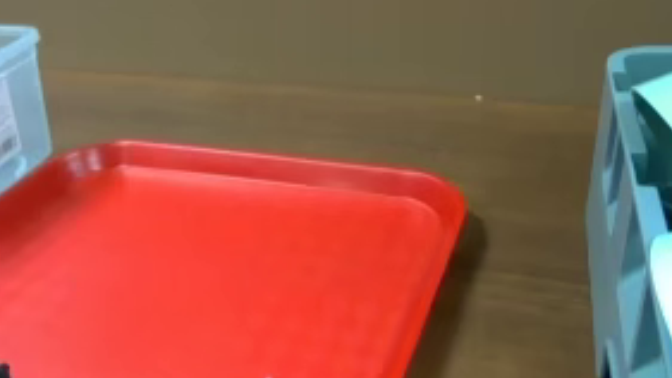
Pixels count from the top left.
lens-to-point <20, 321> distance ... 0.426 m
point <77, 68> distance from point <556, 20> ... 0.458 m
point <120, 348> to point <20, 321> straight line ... 0.065 m
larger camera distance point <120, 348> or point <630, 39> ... Point <630, 39>
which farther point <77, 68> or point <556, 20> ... Point <77, 68>
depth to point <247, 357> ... 0.386 m
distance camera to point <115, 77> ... 0.731 m
